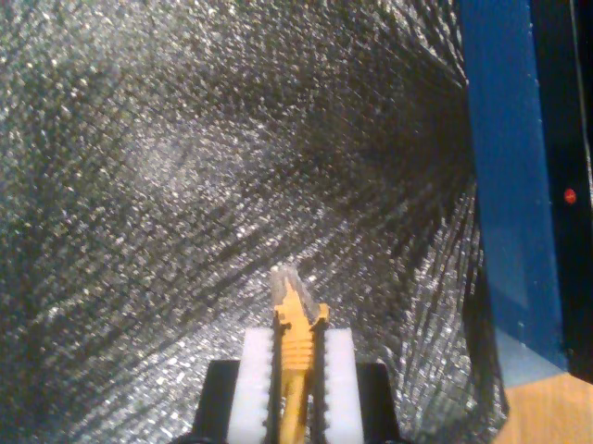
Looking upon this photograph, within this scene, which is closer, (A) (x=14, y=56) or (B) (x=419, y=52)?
(A) (x=14, y=56)

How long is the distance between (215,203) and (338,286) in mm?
93

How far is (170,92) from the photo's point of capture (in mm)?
327

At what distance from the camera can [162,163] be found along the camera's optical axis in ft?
1.072

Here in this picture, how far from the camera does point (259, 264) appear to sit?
0.344 metres

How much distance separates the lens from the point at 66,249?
1.031 ft

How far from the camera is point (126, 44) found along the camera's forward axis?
319 millimetres

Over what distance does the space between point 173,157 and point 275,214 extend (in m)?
0.069

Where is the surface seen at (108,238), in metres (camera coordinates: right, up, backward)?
(-0.110, -0.010, -0.320)

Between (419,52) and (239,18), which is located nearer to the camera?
(239,18)

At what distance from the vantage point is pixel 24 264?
30.9cm

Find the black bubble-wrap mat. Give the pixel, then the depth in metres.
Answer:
(185, 204), 0.331 metres

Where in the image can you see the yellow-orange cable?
(294, 355)

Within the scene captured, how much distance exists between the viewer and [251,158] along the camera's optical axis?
1.117 ft

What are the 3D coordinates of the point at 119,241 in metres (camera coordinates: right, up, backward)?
(-0.104, -0.012, -0.322)

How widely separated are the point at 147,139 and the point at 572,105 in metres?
0.298

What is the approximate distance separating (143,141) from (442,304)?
214 mm

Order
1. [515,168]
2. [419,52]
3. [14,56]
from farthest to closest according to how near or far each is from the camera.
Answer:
[515,168], [419,52], [14,56]

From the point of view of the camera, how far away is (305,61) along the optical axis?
1.138 feet
